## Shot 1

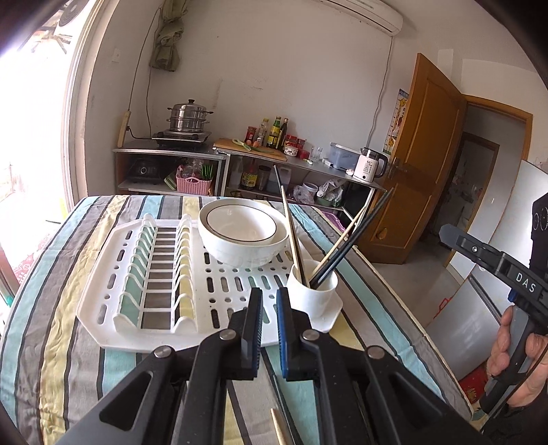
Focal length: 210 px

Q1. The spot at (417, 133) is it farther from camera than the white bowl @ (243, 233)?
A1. yes

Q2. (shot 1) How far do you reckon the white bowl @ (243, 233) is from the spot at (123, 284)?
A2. Looks like 8.7in.

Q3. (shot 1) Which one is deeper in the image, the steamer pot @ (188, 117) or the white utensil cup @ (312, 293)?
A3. The steamer pot sits farther back.

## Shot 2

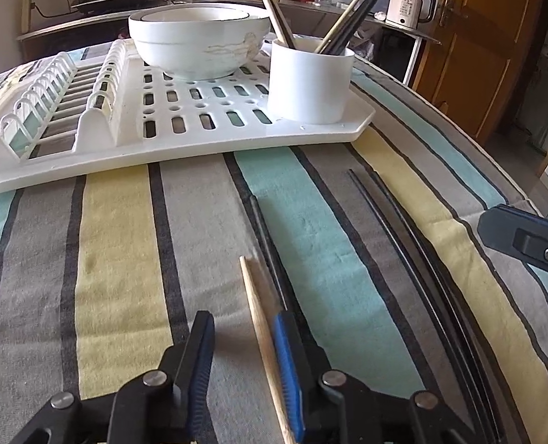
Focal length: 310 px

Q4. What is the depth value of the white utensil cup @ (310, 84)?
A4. About 8.5in.

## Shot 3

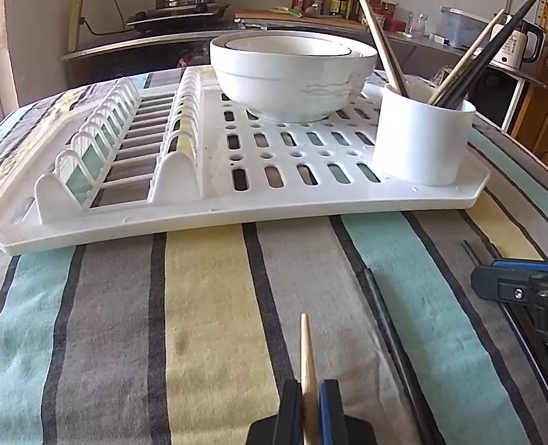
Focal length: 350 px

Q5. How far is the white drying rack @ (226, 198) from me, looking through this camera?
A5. The depth is 8.3in.

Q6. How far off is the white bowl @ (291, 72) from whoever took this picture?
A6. The depth is 10.2in.

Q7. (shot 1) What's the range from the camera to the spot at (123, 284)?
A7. Approximately 9.7in.

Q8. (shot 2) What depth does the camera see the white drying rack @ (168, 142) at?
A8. Depth: 7.8in.

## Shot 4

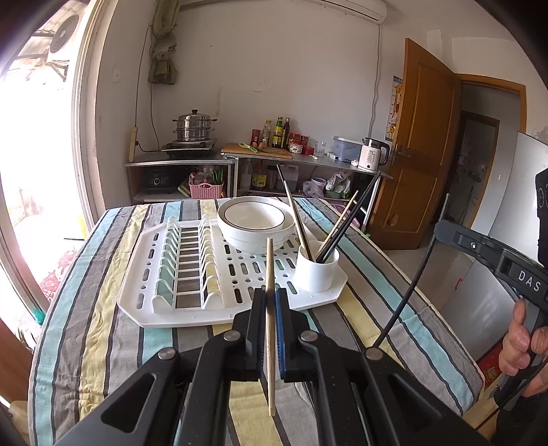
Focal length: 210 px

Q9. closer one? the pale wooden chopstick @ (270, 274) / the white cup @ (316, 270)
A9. The pale wooden chopstick.

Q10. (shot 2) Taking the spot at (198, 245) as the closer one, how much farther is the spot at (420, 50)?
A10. 41.6in farther.

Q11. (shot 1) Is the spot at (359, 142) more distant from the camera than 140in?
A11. no

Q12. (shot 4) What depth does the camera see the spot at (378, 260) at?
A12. Somewhere near 18.0in.

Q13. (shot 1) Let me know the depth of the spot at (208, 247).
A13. I'd say 12.6in.

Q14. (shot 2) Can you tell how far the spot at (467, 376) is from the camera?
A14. It's roughly 4.8in from the lens.

